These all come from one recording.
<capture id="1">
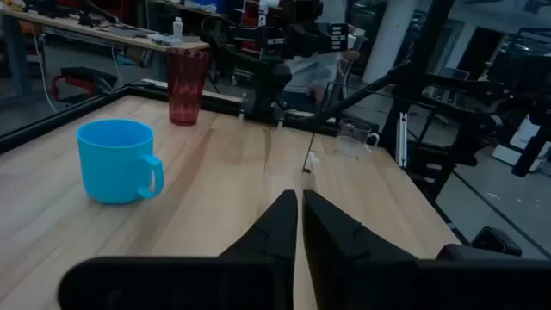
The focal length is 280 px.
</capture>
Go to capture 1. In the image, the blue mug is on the left.
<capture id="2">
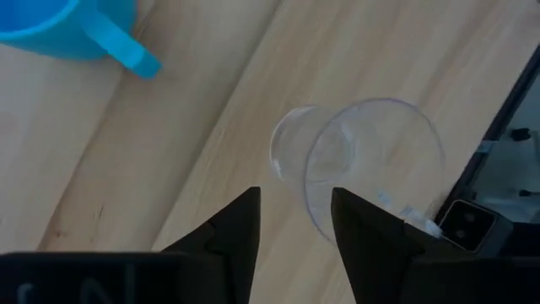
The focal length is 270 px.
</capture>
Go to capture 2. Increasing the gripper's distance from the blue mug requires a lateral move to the right.
